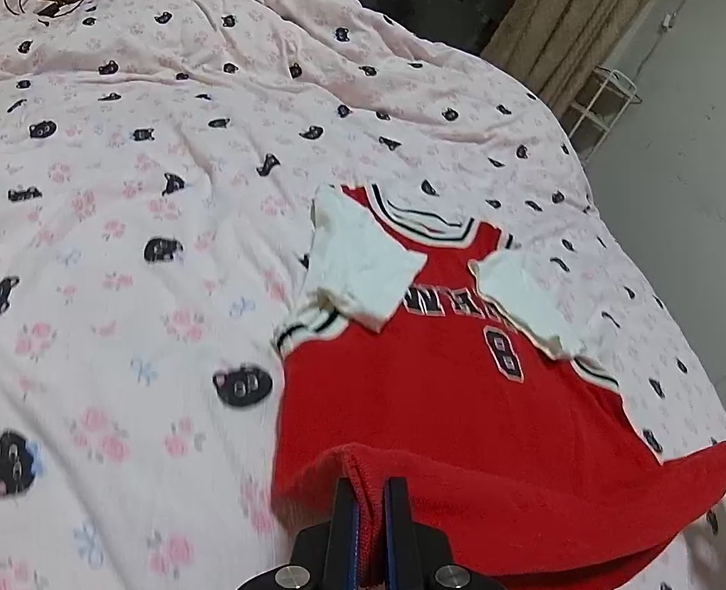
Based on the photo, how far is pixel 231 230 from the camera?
334mm

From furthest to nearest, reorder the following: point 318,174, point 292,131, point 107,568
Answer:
point 292,131 → point 318,174 → point 107,568

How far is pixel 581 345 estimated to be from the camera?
393 mm

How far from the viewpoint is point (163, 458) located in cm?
17.1

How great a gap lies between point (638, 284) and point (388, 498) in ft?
2.53

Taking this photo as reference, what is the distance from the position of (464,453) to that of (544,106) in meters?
0.93

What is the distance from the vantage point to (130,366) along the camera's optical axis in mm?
203

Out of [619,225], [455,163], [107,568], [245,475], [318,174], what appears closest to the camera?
[107,568]

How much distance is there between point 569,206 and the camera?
0.79 meters

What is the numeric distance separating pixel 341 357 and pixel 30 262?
217 millimetres

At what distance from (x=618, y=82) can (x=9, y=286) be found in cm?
226.6

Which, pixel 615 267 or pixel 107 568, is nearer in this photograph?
pixel 107 568

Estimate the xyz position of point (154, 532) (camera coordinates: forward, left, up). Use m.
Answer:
(0.143, 0.086, -0.092)

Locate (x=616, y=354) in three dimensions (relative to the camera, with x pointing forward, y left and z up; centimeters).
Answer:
(46.2, -30.6, -5.9)

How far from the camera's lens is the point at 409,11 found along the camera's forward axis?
1728 mm

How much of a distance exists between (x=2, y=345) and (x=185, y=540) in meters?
0.15

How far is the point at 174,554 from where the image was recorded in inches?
5.52

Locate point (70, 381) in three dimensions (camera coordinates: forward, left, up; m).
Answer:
(0.180, 0.146, -0.036)

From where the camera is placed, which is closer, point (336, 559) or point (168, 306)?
point (336, 559)

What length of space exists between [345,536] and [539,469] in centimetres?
21.4

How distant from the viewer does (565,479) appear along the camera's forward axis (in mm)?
256

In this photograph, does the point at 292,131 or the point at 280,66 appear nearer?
the point at 292,131

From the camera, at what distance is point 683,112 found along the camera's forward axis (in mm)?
1404
